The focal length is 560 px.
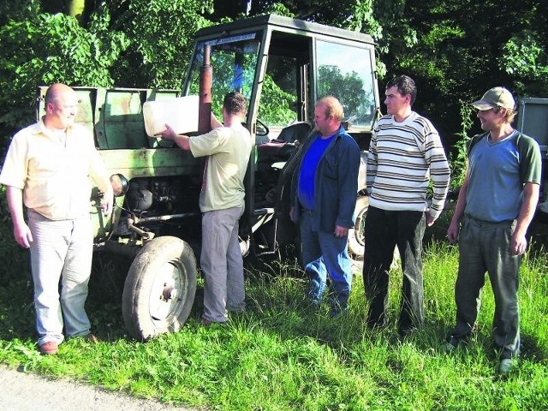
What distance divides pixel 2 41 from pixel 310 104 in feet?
13.5

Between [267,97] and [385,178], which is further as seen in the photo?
[267,97]

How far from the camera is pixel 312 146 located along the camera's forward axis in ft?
14.3

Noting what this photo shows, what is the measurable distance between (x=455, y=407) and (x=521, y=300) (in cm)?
165

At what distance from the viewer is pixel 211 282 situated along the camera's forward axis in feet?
14.0

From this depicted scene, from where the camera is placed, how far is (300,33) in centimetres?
486

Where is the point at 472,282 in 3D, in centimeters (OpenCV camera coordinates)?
(132, 51, 374)

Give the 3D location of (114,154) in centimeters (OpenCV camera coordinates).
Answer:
(-120, -38, 421)

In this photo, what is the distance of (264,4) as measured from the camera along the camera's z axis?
30.9 feet

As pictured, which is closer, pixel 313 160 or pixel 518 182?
pixel 518 182

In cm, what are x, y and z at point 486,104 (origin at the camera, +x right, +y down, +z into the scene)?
(133, -63, 349)

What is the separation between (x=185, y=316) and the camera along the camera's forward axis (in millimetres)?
4254

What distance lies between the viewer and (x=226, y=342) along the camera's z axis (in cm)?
388

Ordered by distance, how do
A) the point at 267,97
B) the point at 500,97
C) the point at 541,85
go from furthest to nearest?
1. the point at 541,85
2. the point at 267,97
3. the point at 500,97

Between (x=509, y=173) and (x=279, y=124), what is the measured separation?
9.13 feet

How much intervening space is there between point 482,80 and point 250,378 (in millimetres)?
9925

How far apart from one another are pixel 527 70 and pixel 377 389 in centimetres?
728

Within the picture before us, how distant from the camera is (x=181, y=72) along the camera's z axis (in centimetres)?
771

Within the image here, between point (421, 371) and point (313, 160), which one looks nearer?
point (421, 371)

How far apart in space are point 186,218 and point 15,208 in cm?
152

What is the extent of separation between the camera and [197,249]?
4.86 m

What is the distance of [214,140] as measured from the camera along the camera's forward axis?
4.10 meters

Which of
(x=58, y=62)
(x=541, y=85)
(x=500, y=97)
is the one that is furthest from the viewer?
(x=541, y=85)
